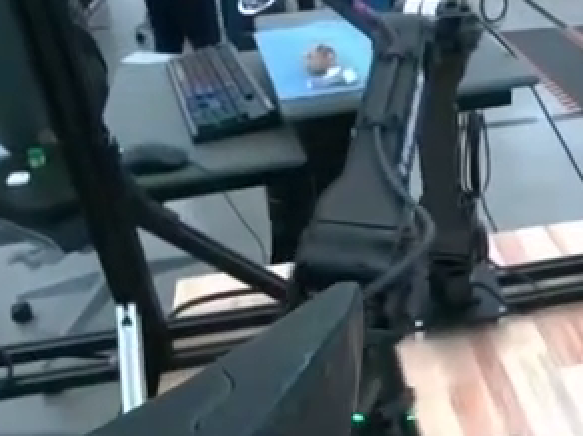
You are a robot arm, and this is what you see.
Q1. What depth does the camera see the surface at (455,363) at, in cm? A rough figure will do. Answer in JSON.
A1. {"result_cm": 76}

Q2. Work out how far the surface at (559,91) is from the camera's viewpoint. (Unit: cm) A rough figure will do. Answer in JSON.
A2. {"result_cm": 341}

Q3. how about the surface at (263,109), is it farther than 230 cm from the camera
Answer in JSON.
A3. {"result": false}

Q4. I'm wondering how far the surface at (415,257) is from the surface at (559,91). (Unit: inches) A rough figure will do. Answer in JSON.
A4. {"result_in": 134}

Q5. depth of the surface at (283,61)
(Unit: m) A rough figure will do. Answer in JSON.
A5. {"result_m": 1.30}

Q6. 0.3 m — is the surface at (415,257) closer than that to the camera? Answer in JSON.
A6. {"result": false}

